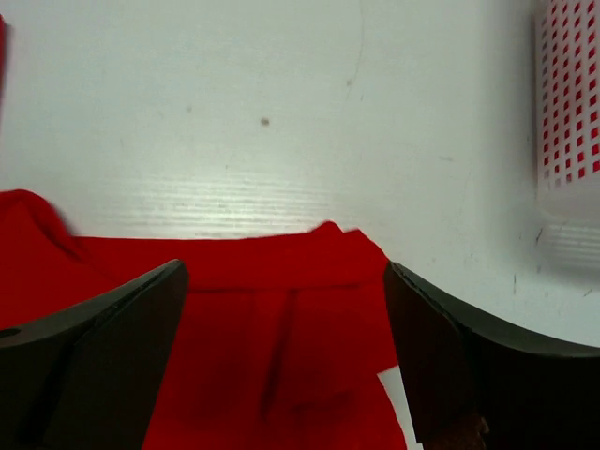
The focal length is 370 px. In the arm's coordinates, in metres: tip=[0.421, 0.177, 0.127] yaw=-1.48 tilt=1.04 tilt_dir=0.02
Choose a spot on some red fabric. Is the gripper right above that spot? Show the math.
Red fabric: at (282, 346)
Going straight down, the gripper lands at: (273, 277)
Offset right in the image ≈ 0.008 m
Offset up in the image ≈ -0.047 m
Image right, in the arm's axes = (cos(yaw), sin(yaw)) = (cos(-1.48), sin(-1.48)) = (0.091, -0.996)
Image up, in the arm's axes = (-sin(yaw), cos(yaw)) = (0.996, 0.091)
Move = offset right × image right + offset up × image up = 0.008 × (0.091, -0.996) + (-0.047) × (0.996, 0.091) = (-0.046, -0.012) m
Target = tip + move = (0.421, 0.177) + (-0.046, -0.012) = (0.375, 0.165) m
Distance to move = √((-0.046)² + (-0.012)²) = 0.048 m
Lined up (within 0.02 m)? 0.048 ≥ 0.02, so no
